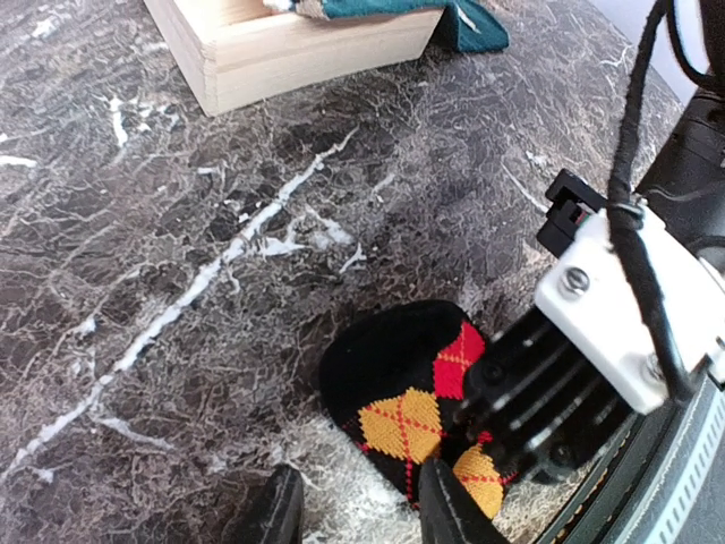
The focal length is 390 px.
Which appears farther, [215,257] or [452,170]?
[452,170]

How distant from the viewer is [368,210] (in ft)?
0.643

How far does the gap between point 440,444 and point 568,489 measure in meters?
0.099

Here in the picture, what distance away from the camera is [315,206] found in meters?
0.189

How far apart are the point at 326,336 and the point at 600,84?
390 millimetres

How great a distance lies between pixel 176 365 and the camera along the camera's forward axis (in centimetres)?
14.9

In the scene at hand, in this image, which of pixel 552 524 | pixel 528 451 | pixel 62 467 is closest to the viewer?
pixel 528 451

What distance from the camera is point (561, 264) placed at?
7.5cm

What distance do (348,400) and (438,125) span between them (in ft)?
0.570

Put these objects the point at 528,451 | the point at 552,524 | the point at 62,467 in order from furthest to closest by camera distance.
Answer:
the point at 552,524, the point at 62,467, the point at 528,451

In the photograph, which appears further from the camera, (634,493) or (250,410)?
(634,493)

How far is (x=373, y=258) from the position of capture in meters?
0.187

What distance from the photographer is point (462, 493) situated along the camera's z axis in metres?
0.069

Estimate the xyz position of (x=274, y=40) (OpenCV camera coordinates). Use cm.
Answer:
(-3.9, -11.5, 16.6)

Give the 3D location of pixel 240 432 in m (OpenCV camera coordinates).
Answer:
(-0.046, 0.065, 0.147)

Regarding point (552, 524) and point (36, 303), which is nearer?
point (36, 303)

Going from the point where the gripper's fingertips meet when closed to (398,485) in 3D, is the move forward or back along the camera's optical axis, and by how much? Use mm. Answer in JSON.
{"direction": "forward", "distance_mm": 56}

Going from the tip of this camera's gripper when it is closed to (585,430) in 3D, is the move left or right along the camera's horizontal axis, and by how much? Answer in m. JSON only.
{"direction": "right", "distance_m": 0.041}

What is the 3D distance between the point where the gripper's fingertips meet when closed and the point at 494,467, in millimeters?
68

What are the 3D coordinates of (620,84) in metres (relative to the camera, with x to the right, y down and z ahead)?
(0.312, -0.221, 0.344)

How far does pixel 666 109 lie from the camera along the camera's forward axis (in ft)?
1.214

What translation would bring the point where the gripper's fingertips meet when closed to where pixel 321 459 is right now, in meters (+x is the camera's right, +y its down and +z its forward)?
(-0.016, 0.026, 0.061)

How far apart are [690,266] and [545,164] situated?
7.55 inches

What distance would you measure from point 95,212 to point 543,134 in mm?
296

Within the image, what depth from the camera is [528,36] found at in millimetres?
313

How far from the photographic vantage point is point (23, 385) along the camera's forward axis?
4.94 inches

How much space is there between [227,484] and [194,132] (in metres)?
0.172
